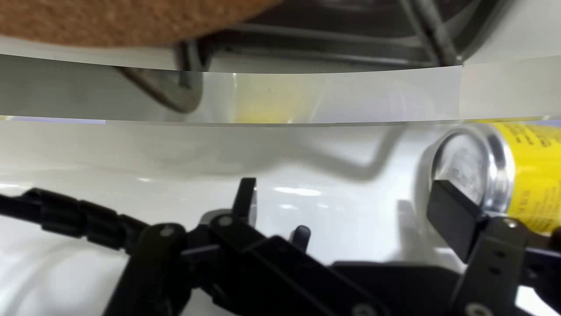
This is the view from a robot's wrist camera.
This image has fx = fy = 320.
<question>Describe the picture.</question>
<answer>A black gripper reaches over a glossy white surface near a yellow can, with a brown rounded object and dark metal frame at the top.</answer>
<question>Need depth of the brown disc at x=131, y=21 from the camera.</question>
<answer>I'd say 8.4 cm.</answer>
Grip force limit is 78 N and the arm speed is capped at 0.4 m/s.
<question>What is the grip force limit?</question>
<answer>The grip force limit is 78 N.</answer>
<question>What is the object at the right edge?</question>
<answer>A yellow can lying on its side</answer>
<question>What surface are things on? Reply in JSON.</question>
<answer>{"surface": "glossy white surface"}</answer>
